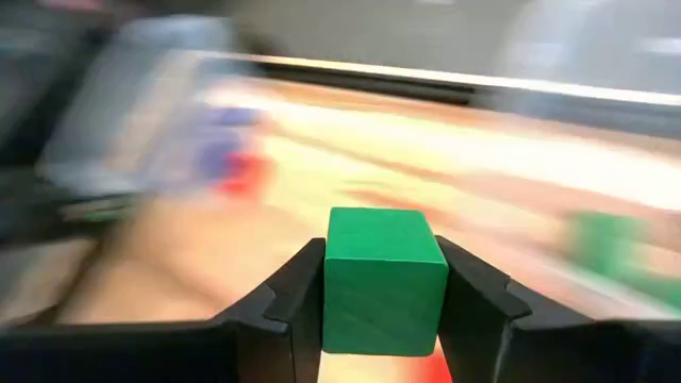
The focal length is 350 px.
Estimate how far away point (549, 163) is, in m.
0.332
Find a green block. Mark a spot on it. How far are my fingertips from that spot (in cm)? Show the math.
Where the fingertips would meet: at (380, 250), depth ~ 10.9 cm
Green block: at (386, 269), depth ~ 8.0 cm
Ahead = object depth - fingertip depth = 8.0 - 10.9 = -2.9 cm
Right of the fingertips ~ -0.1 cm
Down from the fingertips ~ -0.1 cm
Total distance = sqrt(ahead**2 + right**2 + down**2) = sqrt((-2.9)**2 + (-0.1)**2 + (-0.1)**2) = 2.9 cm
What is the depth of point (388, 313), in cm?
8.4
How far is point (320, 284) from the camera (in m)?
0.085
